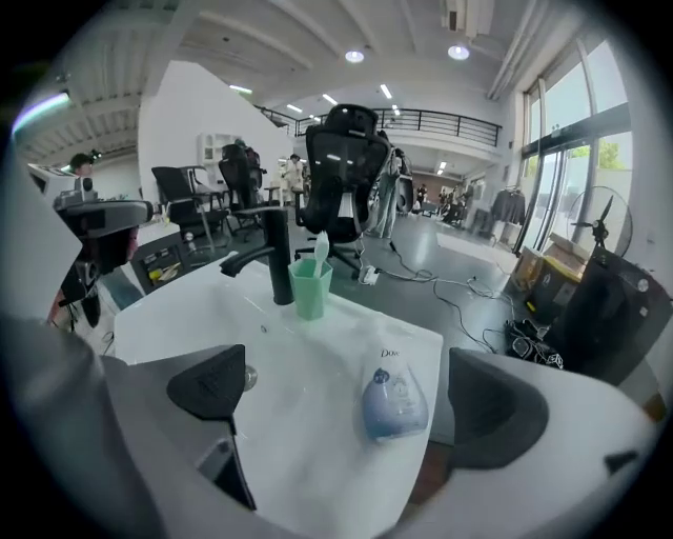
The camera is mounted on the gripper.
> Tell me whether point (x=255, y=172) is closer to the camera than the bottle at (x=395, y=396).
No.
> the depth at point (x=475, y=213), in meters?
Its depth is about 4.491 m.
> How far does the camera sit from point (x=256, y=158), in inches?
I'd estimate 87.5 in.
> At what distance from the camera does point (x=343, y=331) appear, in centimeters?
About 27.2 cm from the camera.
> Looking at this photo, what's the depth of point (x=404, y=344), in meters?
It's 0.242 m away.
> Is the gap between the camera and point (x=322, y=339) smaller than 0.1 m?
No.
